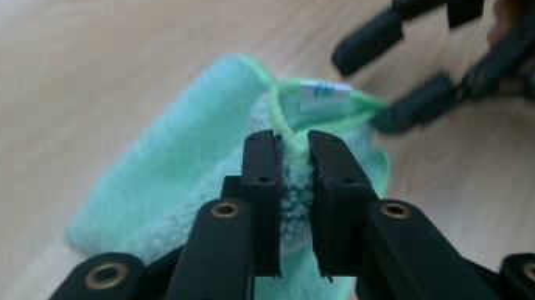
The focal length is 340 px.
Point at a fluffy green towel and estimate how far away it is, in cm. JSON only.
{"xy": [146, 199], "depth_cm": 16.2}
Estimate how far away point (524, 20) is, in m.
0.143
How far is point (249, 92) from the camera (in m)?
0.181
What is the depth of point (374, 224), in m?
0.072
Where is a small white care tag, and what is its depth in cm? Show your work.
Location: (322, 94)
Opposite edges: (300, 96), (346, 96)
Apparent size = 346 - 300 = 46 px
Real size ≈ 2.1 cm
Distance = focal length × real size / apparent size = 340 × 2.1 / 46 = 15.5 cm
